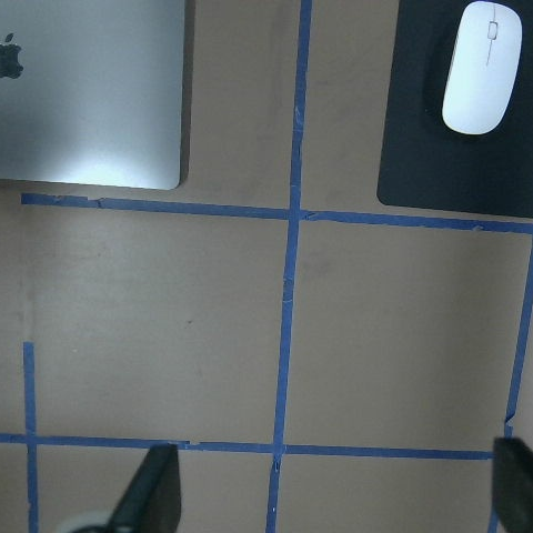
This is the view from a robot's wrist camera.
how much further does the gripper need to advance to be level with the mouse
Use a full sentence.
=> Ignoring sideways offset, the mouse is ahead of the fingertips along the gripper's axis by 30.3 cm.
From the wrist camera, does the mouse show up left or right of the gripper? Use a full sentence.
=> Measured against the claw, the mouse lies right.
